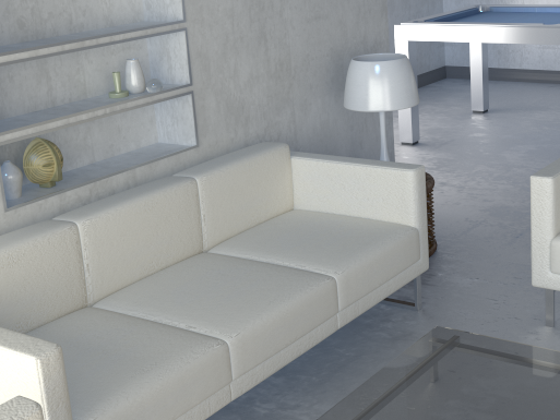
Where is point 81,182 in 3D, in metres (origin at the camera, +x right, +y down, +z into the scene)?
(-0.71, -0.10, 3.54)

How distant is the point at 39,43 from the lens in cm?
343

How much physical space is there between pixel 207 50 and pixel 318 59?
30.1 inches

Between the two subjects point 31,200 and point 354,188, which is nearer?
point 31,200

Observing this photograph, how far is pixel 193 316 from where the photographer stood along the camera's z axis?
308 cm

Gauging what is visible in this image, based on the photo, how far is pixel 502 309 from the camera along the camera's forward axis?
3831 millimetres

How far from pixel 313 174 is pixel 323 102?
69cm

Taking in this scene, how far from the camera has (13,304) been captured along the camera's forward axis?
120 inches

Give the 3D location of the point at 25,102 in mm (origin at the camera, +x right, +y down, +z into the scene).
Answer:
(-904, -388, 3529)

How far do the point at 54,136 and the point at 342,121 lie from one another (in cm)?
159

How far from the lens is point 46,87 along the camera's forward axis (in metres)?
3.59

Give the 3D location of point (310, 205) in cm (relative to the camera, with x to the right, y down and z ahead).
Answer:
(13, -2, 408)

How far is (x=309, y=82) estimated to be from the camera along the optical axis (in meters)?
4.49

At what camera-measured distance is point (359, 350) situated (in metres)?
3.60

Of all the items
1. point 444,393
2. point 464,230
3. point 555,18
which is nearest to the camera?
point 444,393

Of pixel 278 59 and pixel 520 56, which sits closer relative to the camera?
pixel 278 59

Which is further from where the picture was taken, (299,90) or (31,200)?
(299,90)

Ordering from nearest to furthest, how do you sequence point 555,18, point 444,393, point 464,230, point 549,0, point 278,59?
point 444,393
point 278,59
point 464,230
point 555,18
point 549,0

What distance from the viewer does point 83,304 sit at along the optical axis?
3275 mm

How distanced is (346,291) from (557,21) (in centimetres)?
353

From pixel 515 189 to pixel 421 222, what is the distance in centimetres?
175

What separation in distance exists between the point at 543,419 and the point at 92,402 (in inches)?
47.9

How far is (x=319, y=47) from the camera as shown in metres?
4.52
